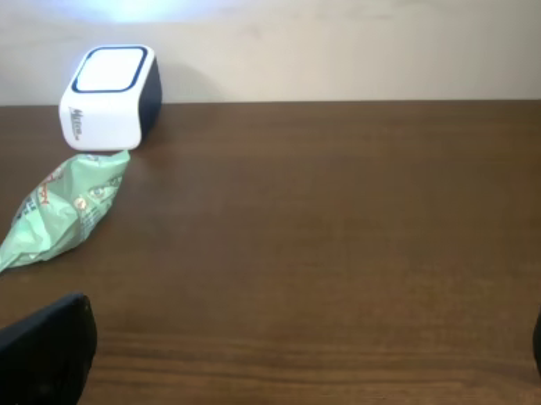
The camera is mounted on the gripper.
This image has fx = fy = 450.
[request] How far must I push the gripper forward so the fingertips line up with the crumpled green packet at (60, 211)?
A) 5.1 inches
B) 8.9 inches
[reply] B
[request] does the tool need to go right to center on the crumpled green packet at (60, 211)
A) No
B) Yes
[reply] A
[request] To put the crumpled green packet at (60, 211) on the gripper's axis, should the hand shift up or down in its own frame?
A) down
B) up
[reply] A
